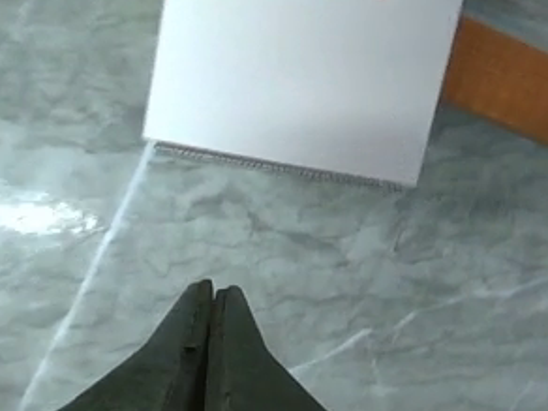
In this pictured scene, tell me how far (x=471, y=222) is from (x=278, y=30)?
4.13 inches

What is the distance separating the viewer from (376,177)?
0.147m

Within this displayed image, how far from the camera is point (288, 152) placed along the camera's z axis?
0.145 meters

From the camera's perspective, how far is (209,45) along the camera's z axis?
140mm

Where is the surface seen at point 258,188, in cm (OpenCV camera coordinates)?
(-0.5, -0.5, 21.4)

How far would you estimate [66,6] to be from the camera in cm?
19.6

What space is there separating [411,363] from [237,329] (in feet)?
0.433

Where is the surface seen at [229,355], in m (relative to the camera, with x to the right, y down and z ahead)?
(-0.006, 0.021, 0.102)

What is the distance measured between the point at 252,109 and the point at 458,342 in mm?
124

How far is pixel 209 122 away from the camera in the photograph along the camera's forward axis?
143 mm

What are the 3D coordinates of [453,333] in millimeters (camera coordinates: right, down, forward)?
(55, 40, 231)

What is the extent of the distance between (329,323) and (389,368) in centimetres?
2.5

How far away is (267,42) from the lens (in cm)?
14.1

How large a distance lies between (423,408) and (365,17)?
0.144 m

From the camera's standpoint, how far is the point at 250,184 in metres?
0.213

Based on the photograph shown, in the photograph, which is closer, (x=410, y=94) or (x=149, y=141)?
(x=410, y=94)

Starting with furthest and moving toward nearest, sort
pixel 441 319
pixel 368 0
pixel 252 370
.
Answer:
pixel 441 319 > pixel 368 0 > pixel 252 370

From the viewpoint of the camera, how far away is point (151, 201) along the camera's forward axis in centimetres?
21.4

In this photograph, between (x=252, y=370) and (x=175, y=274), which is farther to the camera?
(x=175, y=274)

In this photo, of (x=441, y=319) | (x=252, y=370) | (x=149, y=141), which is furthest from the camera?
(x=441, y=319)

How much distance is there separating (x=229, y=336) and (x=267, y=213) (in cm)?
10.7

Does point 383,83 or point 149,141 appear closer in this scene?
point 383,83

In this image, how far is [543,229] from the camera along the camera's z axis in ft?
0.727
